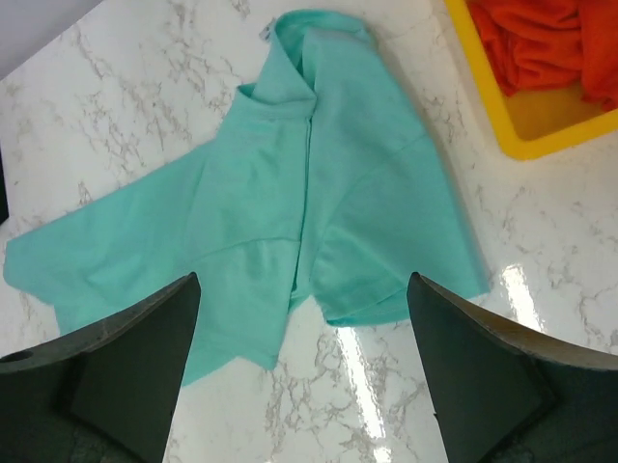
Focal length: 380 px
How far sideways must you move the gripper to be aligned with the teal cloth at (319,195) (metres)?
right: 0.015
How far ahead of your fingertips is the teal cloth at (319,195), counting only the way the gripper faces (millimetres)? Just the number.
180
